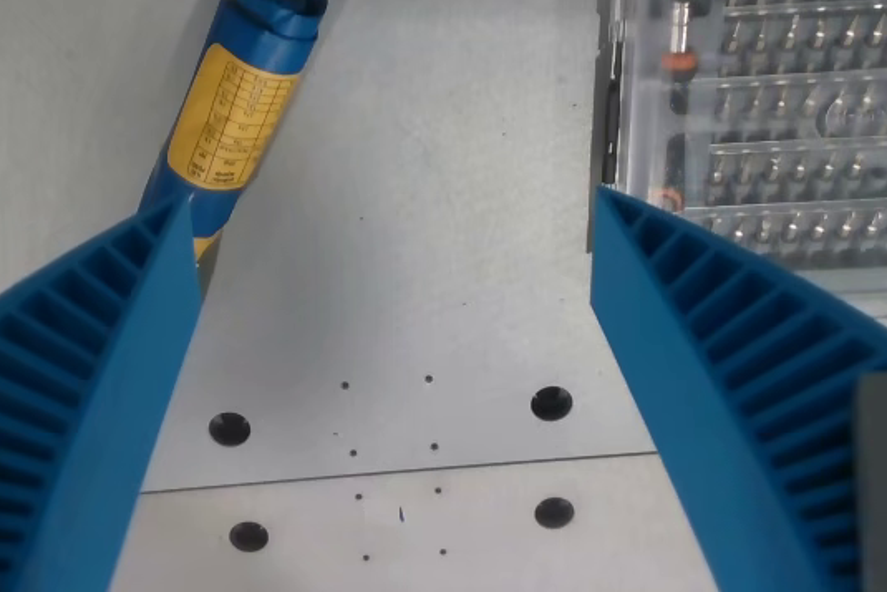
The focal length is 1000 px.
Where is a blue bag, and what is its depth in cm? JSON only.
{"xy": [239, 103], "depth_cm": 33.9}
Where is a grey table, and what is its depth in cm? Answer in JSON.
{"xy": [430, 95], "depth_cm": 37.5}
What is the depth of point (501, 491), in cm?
46.1
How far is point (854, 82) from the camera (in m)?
0.364
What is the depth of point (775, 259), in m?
0.396
